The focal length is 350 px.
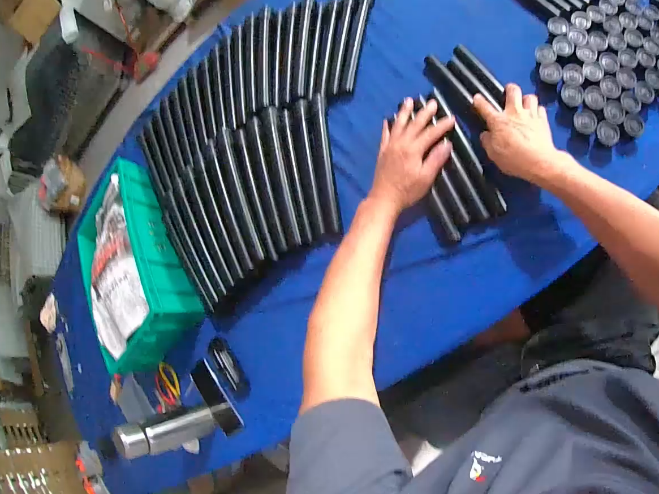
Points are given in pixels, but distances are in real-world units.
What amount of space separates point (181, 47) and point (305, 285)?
2350 millimetres

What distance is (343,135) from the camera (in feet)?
1.82

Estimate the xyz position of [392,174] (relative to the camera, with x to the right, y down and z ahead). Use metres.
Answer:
(0.083, -0.098, 0.456)

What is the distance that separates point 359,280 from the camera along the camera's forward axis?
38.6cm

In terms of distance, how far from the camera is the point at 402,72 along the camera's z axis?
0.52 metres

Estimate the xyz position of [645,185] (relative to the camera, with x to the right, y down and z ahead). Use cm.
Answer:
(46.4, -8.5, 35.0)

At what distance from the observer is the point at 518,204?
40.8cm

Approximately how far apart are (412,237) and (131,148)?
0.73m

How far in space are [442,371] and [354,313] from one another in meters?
0.29

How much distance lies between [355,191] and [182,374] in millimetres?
555

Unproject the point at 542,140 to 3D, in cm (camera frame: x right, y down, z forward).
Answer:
(25.2, -12.9, 34.4)

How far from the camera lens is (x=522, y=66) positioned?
430mm

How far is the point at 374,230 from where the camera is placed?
0.43 meters

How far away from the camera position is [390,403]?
0.58 meters

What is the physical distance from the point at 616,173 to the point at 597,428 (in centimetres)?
36.7

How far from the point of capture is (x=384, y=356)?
20.19 inches

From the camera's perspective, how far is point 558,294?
0.47 m
